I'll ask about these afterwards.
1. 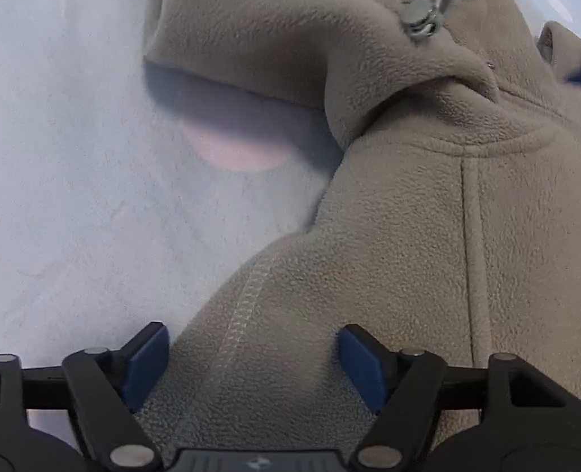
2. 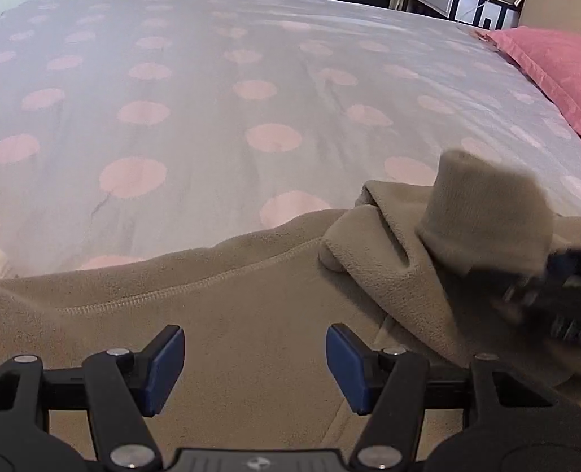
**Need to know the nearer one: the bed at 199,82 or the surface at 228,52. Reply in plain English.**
The closer one is the bed at 199,82.

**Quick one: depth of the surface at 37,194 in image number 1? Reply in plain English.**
The camera is 17.2 cm from the surface at 37,194 in image number 1.

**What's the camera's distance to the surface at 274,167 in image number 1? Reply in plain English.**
That's 21.1 cm.

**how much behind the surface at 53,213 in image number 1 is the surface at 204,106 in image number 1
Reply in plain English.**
Estimated 4.3 cm.

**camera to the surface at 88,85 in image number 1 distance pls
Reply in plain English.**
Close to 20.0 cm.

